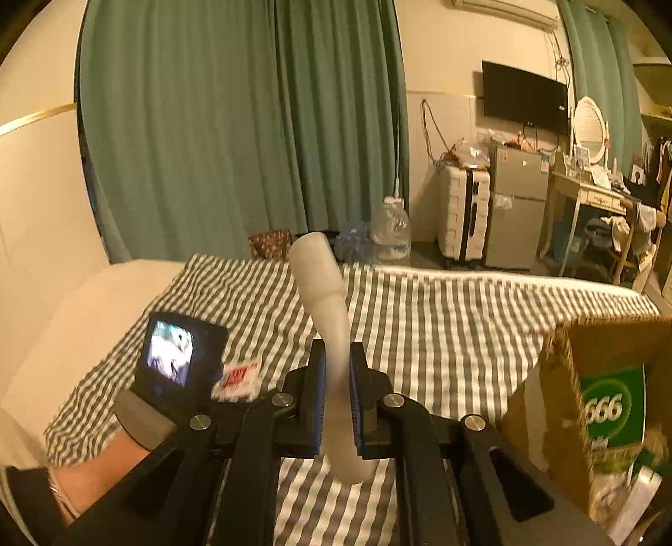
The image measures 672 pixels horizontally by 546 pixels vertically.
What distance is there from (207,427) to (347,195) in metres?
2.10

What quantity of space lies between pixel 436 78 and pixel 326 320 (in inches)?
79.24

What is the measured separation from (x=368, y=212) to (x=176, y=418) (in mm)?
2024

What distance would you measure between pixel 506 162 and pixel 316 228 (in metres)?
1.55

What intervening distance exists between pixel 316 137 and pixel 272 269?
1.74 m

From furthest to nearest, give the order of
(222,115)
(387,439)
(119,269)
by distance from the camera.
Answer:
(222,115) → (119,269) → (387,439)

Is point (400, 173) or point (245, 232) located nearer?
point (245, 232)

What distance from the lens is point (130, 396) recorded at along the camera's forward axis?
16.9 cm

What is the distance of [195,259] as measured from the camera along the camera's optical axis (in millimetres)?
536

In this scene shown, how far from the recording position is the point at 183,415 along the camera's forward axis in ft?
0.52

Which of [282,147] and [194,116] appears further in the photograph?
[282,147]

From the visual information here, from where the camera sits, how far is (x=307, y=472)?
20.4 cm

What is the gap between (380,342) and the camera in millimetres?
340

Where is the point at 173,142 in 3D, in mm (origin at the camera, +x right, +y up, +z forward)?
(-679, 553, 873)

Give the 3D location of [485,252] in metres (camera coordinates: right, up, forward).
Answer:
(0.977, 0.139, 1.559)

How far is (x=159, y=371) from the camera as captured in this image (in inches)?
7.17

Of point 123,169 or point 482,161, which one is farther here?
point 482,161

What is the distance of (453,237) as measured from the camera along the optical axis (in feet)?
5.07

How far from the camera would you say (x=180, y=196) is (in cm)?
96.8

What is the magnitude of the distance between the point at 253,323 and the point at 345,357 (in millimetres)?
303

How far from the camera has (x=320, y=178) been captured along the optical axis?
6.663 feet

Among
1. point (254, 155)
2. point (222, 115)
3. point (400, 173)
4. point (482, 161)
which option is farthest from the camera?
point (400, 173)

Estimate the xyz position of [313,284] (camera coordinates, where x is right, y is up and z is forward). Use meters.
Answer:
(-0.011, -0.006, 0.132)
